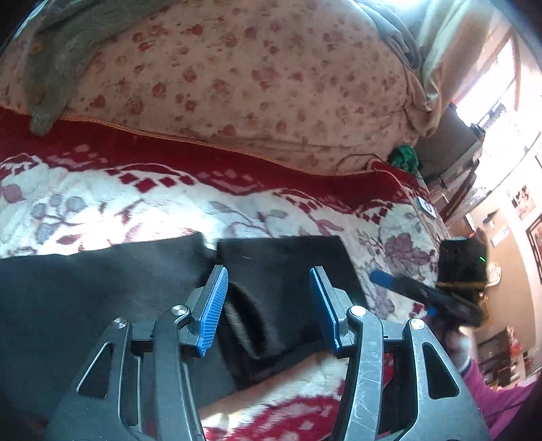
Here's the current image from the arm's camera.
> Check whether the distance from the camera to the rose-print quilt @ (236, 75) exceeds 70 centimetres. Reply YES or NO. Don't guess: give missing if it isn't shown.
NO
